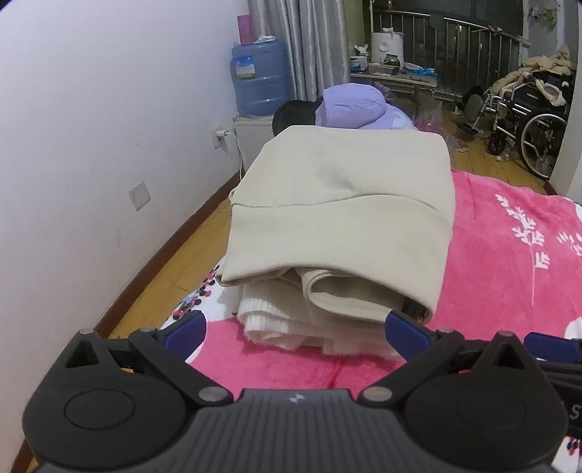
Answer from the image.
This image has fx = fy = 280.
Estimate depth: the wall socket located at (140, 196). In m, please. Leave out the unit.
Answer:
0.915
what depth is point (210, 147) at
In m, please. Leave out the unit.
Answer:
1.205
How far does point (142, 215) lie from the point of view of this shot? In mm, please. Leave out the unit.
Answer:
945
